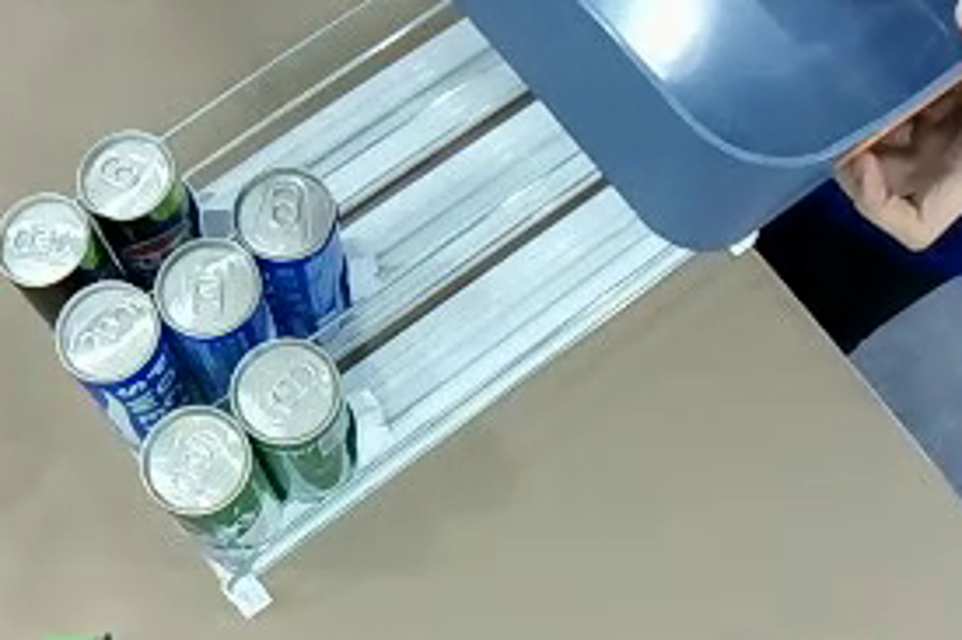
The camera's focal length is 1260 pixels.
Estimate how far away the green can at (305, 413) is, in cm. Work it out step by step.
Real size ≈ 4.7 cm
Endpoints: (253, 440), (343, 395)
Size in the image = sqrt((343 - 253)^2 + (440 - 395)^2) = 101 px
Distance = focal length * real size / size in the image = 1260 * 4.7 / 101 = 58.6 cm
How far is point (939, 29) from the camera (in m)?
0.520
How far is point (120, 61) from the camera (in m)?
0.804
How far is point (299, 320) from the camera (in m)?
0.682
